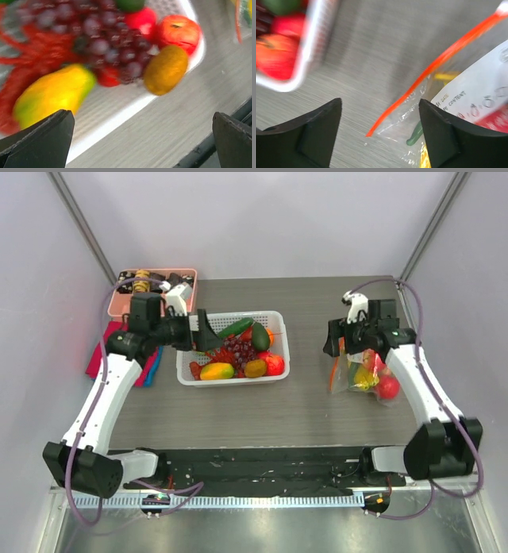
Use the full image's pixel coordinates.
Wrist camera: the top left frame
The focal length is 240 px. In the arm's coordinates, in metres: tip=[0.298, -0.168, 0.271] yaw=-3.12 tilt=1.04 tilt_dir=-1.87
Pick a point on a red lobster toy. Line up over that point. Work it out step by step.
Red lobster toy: pixel (24, 59)
Going straight down, the gripper lands at: (65, 108)
Error right in the picture ≈ -0.061 m
Error up in the picture ≈ 0.063 m
Picture right, in the arm's axes = (cos(yaw), sin(yaw)) = (cos(-3.12), sin(-3.12)) = (-1.000, -0.022)
Picture up, in the arm's axes = (-sin(yaw), cos(yaw)) = (0.022, -1.000)
Move = error right × picture right + error up × picture up = -0.061 × (-1.000, -0.022) + 0.063 × (0.022, -1.000) = (0.062, -0.062) m
Goal = tip + move = (0.298, -0.168) + (0.062, -0.062) = (0.360, -0.230) m
Length of the move = √(0.062² + (-0.062)²) = 0.088 m
Lined up to begin with (within 0.02 m)? 0.088 ≥ 0.02, so no
